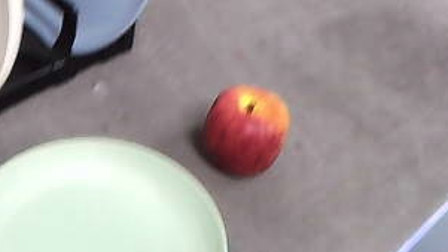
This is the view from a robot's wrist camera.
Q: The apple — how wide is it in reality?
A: 6.8 centimeters
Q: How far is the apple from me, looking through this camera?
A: 55.4 centimeters
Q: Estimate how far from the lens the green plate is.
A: 54.5 centimeters
